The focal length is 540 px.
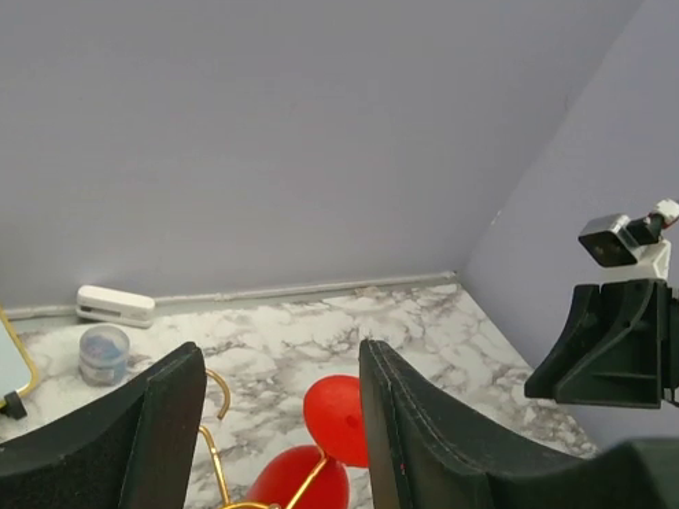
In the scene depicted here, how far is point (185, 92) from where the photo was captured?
2.024 ft

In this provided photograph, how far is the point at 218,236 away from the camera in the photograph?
30.97 inches

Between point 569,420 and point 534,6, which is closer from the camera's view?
point 534,6

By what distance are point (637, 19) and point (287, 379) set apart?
77.8 cm

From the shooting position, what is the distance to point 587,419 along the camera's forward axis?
94.6 cm

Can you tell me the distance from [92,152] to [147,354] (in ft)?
0.914

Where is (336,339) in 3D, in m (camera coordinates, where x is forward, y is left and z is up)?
(0.874, 0.005, -0.139)

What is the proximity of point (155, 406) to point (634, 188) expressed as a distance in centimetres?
95.5

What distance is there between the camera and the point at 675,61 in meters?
0.842

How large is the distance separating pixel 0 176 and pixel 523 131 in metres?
0.802

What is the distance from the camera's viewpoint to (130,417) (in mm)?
87

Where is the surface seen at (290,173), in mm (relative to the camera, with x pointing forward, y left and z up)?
(773, 71, 115)

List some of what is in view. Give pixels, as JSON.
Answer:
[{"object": "red glass", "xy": [312, 486]}]

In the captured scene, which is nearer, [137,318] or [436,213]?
[137,318]

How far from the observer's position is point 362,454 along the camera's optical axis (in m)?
0.348

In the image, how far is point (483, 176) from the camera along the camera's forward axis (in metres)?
0.996

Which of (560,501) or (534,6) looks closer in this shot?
(560,501)

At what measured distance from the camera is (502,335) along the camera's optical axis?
1052 mm
